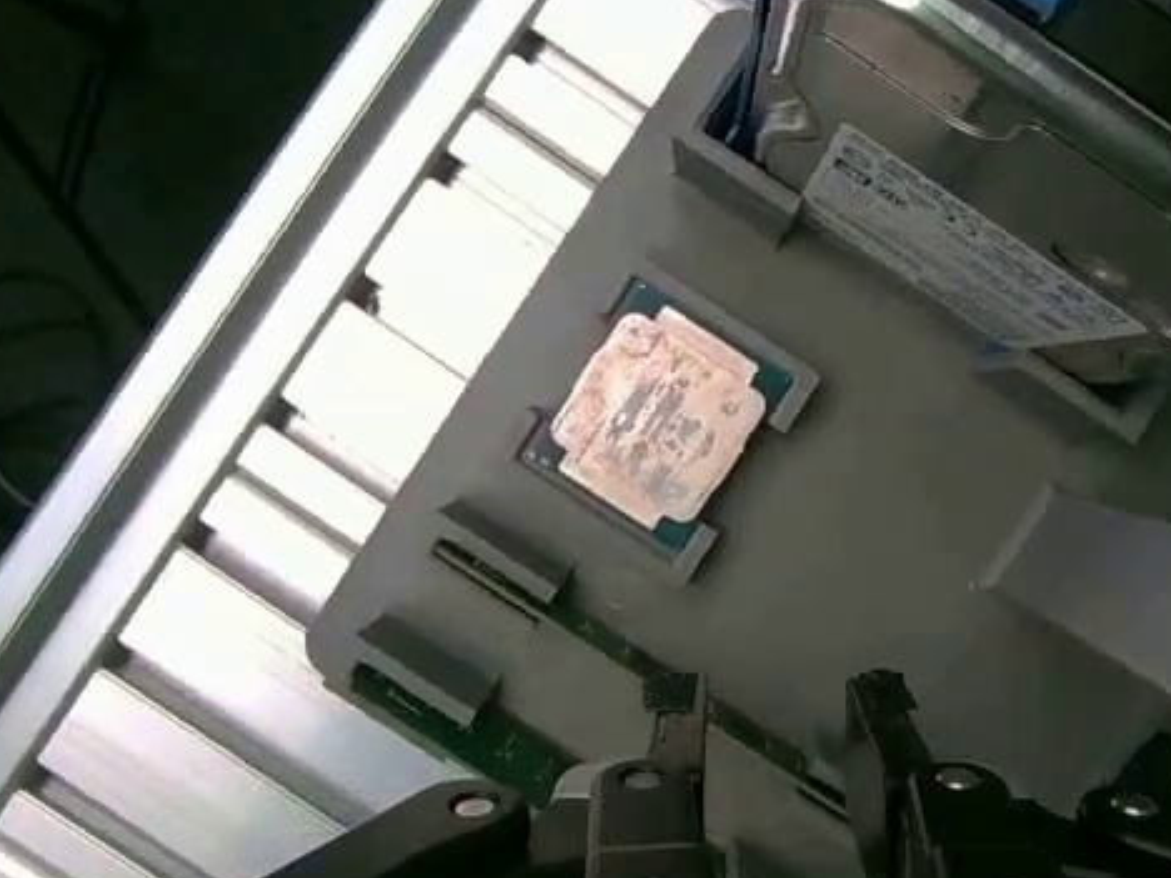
The silver processor at (x=656, y=418): how wide (inches)? Return JSON.
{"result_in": 1.7}
I'm trying to tell which is farther from the camera, the green ram at (x=589, y=641) or the upright hard drive at (x=1027, y=228). Return JSON.
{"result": "green ram"}
How far away does the silver processor at (x=656, y=418) sit from the point where this was shot (inches)? Return JSON.
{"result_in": 9.5}
